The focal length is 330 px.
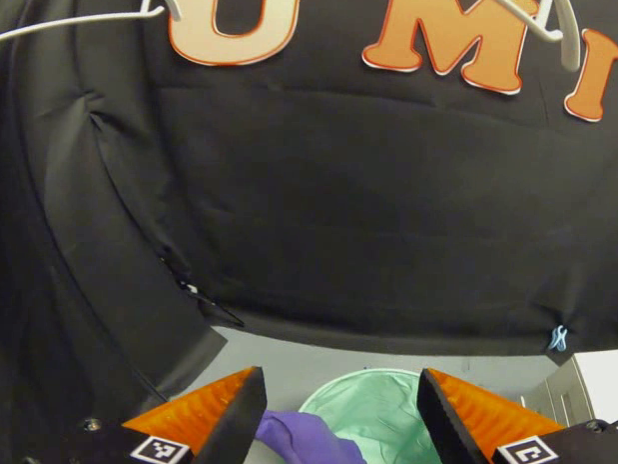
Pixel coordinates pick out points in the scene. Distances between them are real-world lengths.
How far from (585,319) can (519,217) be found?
74.7 centimetres

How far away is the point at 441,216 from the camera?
781 millimetres

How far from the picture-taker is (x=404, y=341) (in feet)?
3.945

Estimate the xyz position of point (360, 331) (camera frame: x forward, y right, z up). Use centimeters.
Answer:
(120.6, 20.1, -45.2)

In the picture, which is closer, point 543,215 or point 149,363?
point 543,215

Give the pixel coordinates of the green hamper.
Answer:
(397, 419)

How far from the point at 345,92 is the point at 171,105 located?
0.418 metres

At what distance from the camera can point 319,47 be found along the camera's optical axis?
1.801 ft

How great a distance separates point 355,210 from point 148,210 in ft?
1.874

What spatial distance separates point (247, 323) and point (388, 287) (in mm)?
608

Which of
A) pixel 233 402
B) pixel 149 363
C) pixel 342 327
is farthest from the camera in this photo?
pixel 342 327

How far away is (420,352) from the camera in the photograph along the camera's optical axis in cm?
117.3

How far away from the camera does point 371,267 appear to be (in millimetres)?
954

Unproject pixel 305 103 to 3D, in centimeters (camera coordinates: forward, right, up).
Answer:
(63.9, -1.5, 31.4)

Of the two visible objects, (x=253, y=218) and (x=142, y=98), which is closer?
(x=142, y=98)

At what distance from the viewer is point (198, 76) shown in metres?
0.618

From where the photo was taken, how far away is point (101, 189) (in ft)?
2.148

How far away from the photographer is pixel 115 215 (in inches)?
27.90
